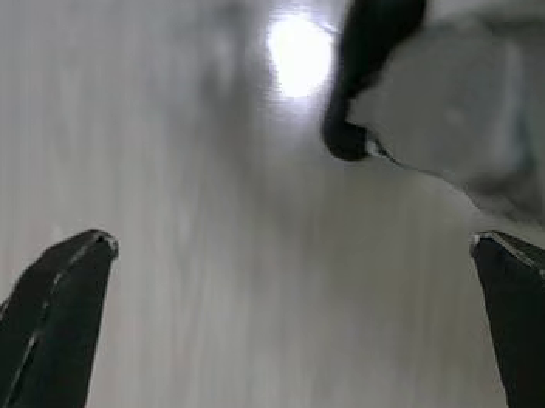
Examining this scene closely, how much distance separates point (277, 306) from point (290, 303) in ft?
0.043

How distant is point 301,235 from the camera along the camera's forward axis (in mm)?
639

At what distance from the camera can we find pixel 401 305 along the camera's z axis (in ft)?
2.180

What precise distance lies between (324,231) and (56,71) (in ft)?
0.997

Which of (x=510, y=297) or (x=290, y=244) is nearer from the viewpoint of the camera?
(x=510, y=297)

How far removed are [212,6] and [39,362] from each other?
53.5 centimetres

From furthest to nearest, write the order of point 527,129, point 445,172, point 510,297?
point 445,172, point 527,129, point 510,297

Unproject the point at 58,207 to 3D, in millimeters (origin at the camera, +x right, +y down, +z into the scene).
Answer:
(-214, 4, 623)

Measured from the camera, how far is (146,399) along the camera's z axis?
0.684 m

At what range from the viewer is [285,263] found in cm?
64.7

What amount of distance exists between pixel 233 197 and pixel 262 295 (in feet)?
0.358

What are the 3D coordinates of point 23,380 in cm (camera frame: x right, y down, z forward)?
(-2.9, 2.1, 7.5)

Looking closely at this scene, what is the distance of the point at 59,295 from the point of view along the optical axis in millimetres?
88

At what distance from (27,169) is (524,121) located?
505mm

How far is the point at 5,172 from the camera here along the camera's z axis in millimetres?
614

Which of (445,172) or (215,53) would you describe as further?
(215,53)

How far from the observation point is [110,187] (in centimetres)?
61.8

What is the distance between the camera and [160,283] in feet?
2.125

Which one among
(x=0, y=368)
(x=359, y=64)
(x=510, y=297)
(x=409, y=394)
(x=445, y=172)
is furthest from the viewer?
(x=409, y=394)

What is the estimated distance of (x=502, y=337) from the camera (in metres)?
0.106

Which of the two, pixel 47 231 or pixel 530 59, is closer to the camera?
pixel 530 59

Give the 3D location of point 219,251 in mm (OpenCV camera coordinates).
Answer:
(-54, 46, 640)

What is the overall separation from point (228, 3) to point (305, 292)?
298mm
